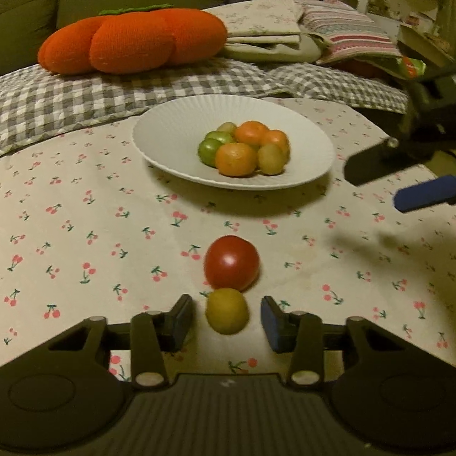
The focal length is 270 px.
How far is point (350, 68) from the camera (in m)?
0.582
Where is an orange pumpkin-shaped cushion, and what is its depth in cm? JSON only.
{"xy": [130, 39], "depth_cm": 27.6}
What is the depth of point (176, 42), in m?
0.316
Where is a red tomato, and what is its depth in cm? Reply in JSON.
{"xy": [231, 262], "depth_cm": 16.3}
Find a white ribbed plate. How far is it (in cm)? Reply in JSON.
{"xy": [167, 135], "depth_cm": 26.9}
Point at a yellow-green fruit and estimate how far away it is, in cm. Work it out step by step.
Position in the image: (227, 310)
Edge pixels: (206, 316), (248, 306)
Apparent span = sqrt((248 - 206)^2 + (316 - 306)^2) = 43 px
True span ≈ 2.5 cm
Depth = focal length * true span / apparent span = 270 * 2.5 / 43 = 15.7 cm
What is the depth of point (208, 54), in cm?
36.3
